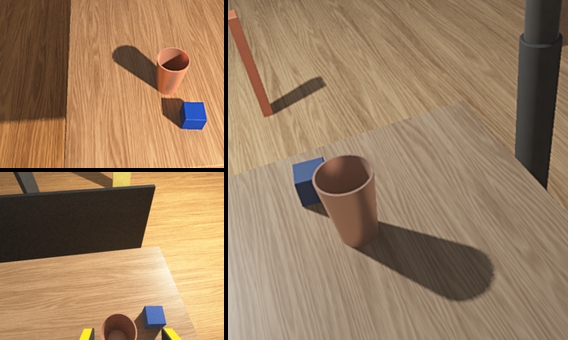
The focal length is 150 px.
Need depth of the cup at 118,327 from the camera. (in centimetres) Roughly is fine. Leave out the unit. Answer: 43
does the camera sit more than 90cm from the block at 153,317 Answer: no
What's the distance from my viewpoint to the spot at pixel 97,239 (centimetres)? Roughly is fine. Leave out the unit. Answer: 84
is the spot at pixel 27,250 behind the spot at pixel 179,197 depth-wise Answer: no
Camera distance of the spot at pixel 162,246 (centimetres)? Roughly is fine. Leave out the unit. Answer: 160
